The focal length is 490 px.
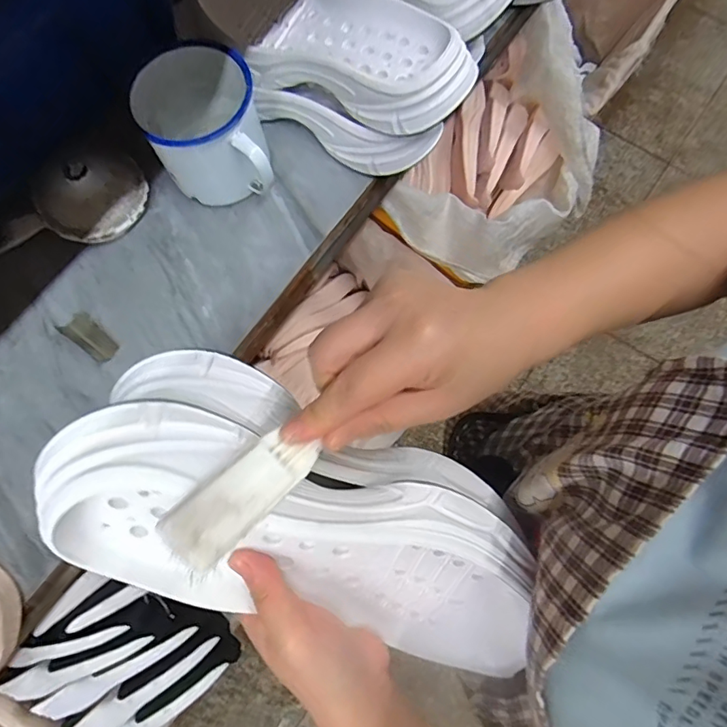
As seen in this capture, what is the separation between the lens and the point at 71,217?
0.455 metres

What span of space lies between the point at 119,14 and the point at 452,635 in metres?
0.592

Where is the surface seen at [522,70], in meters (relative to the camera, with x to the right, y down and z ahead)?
(0.308, -0.568, 0.957)

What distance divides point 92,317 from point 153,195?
0.449 feet

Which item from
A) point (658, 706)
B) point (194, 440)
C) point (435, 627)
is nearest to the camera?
point (658, 706)

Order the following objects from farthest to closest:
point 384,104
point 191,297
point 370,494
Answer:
point 191,297
point 384,104
point 370,494

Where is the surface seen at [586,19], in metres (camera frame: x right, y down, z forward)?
(0.593, -0.916, 1.314)

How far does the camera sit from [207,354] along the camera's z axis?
0.299m

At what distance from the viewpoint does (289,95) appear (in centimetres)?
46.8

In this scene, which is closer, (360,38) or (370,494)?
(370,494)

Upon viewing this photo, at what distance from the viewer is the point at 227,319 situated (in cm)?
46.0

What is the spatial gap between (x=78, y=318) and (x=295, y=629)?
0.354 metres

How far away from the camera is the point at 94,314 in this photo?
460 millimetres

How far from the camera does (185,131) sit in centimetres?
48.5

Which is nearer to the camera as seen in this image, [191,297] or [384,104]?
[384,104]

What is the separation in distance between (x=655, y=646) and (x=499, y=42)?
0.605 meters

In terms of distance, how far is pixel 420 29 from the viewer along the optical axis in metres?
0.420

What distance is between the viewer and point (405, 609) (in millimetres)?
322

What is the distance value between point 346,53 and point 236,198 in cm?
16.3

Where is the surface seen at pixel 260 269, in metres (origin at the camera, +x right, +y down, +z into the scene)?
(-0.097, -0.089, 0.466)

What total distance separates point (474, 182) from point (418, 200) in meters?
0.155

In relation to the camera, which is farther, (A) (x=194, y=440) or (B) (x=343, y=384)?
(A) (x=194, y=440)

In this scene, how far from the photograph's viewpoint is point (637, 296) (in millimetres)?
287
